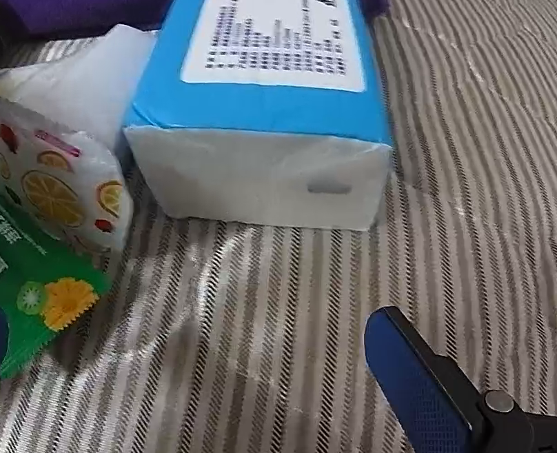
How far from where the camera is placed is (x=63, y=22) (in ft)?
0.78

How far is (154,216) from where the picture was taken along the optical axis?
0.583 feet

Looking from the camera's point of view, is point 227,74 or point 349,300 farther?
point 349,300

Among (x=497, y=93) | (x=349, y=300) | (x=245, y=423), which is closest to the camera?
(x=245, y=423)

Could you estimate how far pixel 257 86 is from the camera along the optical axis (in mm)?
135

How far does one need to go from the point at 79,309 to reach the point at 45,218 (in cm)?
4.4

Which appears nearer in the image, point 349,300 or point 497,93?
point 349,300

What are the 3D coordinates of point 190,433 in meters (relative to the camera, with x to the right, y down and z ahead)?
(-0.027, 0.073, 0.134)

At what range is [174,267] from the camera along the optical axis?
0.546ft

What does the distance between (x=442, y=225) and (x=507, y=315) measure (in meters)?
0.05

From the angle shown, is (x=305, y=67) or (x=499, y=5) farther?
(x=499, y=5)

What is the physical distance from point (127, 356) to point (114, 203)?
5.8cm

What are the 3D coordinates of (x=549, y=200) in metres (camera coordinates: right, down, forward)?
(0.143, -0.009, 0.189)

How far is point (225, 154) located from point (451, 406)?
0.10 meters

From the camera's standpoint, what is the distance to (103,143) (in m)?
0.13

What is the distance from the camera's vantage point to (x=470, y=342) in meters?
0.15

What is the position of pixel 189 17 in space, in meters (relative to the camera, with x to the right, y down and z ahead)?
(-0.035, -0.088, 0.160)

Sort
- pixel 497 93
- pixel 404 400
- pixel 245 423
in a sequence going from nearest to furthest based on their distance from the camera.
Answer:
pixel 404 400 < pixel 245 423 < pixel 497 93

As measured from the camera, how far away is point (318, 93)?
134mm

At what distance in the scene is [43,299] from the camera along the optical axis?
13.1 centimetres

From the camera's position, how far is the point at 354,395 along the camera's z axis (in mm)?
144

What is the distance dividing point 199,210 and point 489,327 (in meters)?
0.13

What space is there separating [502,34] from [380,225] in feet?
0.69
